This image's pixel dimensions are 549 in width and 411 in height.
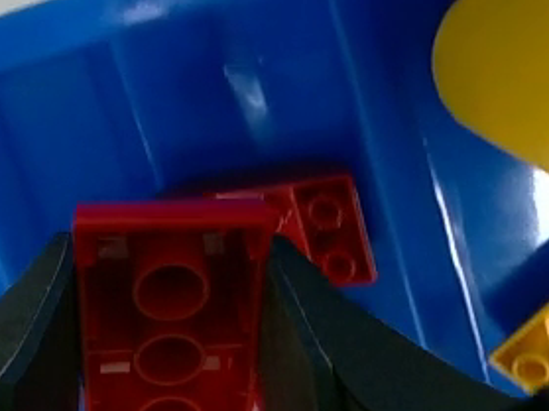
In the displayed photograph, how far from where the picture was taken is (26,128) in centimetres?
18.1

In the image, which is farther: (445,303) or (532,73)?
(445,303)

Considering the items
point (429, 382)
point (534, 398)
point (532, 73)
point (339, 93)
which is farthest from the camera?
point (339, 93)

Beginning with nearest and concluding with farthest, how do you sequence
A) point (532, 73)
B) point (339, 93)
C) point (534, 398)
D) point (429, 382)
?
point (534, 398) < point (429, 382) < point (532, 73) < point (339, 93)

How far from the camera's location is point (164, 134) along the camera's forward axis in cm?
23.2

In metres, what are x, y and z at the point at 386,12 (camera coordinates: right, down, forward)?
(0.029, -0.050, 0.202)

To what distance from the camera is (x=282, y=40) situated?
0.689ft

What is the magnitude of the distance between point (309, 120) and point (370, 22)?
32 mm

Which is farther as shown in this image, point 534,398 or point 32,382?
point 32,382

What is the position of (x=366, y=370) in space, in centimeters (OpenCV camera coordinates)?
(1.0, 1.7, 8.5)

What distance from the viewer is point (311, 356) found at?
9.0cm

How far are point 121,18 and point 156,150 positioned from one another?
0.314ft

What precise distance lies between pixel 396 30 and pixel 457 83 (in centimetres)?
3.5

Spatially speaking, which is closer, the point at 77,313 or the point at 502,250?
the point at 77,313

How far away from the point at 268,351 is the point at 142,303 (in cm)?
2.2

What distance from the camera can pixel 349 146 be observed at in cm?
21.6

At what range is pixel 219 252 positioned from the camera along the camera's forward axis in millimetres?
134

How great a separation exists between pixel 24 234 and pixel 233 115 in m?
0.07

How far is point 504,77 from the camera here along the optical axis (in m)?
0.17

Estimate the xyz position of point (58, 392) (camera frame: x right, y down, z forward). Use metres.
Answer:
(-0.029, 0.025, 0.104)

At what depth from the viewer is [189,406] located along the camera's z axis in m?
0.15

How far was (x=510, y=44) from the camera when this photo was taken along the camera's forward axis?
0.554ft

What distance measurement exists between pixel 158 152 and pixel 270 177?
3.9cm
